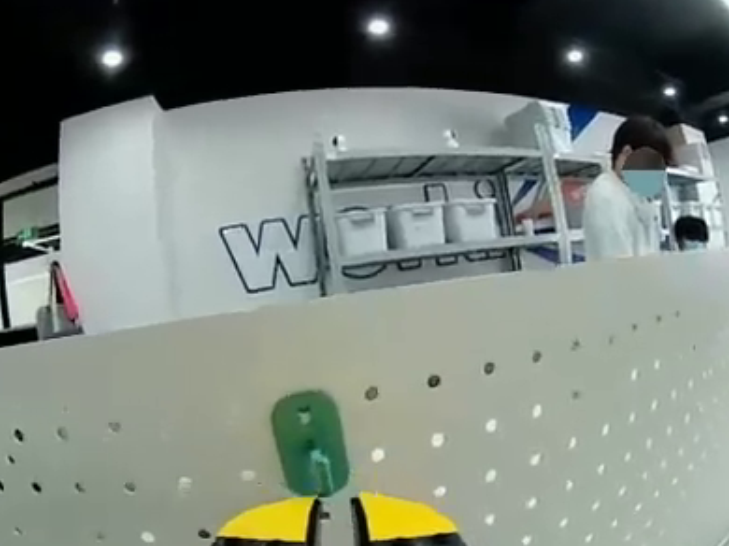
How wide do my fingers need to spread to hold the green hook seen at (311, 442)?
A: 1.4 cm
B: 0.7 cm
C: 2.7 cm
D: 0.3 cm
C: 2.7 cm
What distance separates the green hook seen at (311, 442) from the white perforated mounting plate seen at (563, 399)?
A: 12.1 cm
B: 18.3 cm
A: 12.1 cm
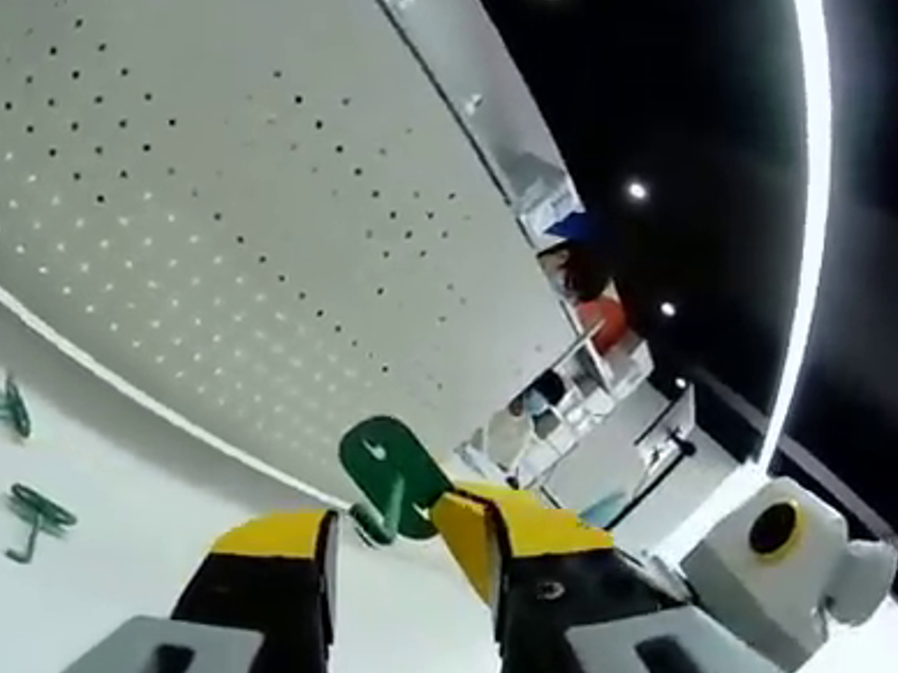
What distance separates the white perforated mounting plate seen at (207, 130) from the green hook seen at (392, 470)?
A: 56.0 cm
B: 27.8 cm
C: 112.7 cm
B: 27.8 cm
